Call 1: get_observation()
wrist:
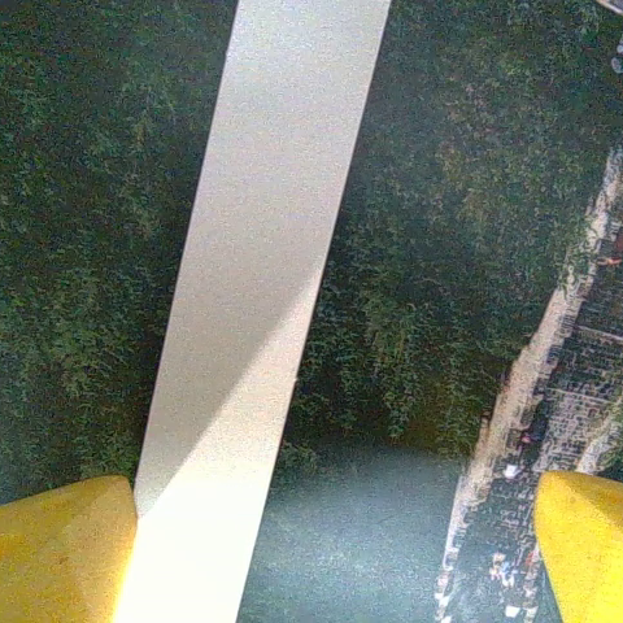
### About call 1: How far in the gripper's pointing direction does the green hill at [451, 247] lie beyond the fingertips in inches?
approximately 1.2 in

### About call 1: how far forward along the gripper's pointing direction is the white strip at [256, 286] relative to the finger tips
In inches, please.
approximately 0.9 in

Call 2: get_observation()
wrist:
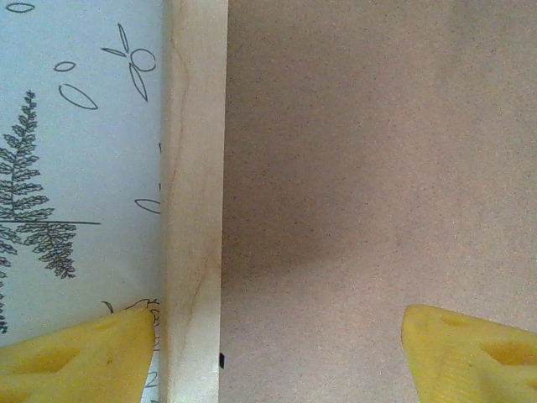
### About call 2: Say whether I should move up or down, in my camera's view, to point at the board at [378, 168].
up

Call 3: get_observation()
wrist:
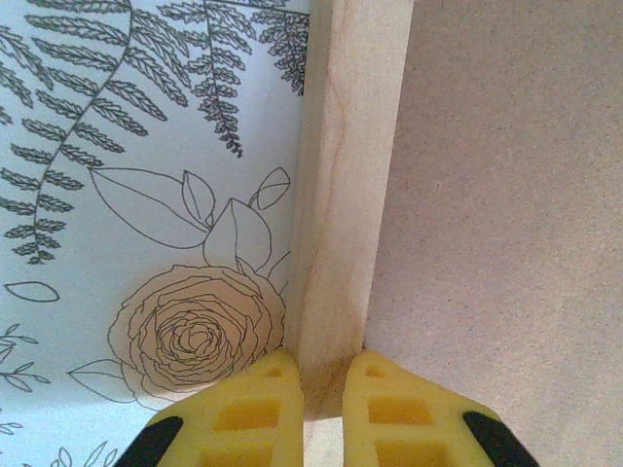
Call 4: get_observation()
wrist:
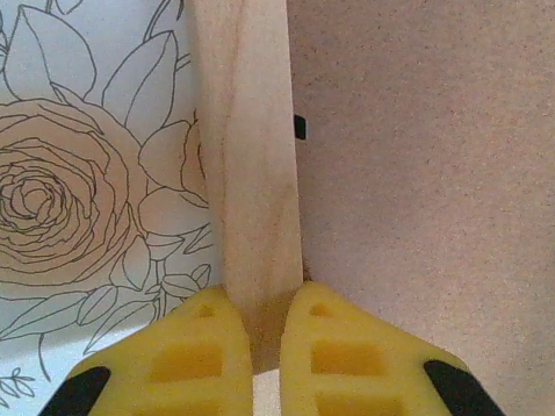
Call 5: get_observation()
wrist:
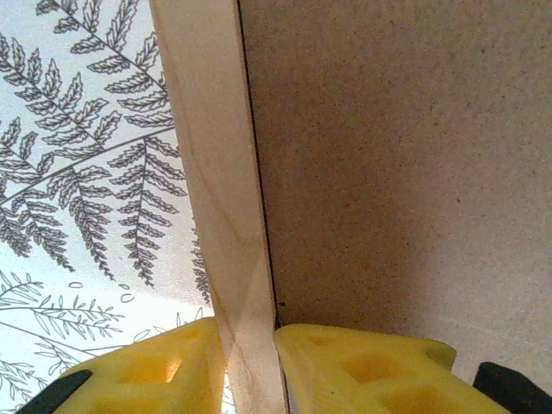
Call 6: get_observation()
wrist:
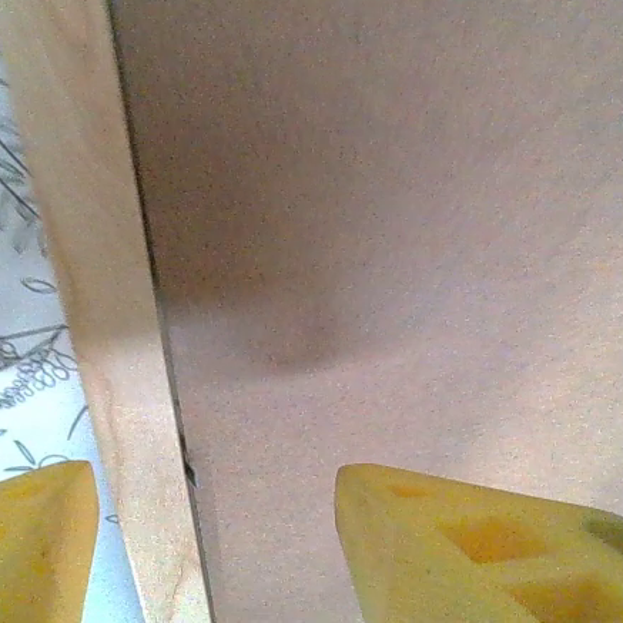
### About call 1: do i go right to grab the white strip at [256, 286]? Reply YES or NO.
NO

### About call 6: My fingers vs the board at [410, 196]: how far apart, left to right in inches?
right: 1.2 in

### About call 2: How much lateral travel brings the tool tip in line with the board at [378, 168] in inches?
right: 1.7 in

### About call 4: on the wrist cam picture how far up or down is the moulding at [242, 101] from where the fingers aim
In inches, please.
up: 1.8 in

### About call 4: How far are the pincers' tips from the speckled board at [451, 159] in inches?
approximately 2.1 in

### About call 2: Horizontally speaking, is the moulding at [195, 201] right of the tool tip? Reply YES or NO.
NO

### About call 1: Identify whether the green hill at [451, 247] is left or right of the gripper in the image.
right

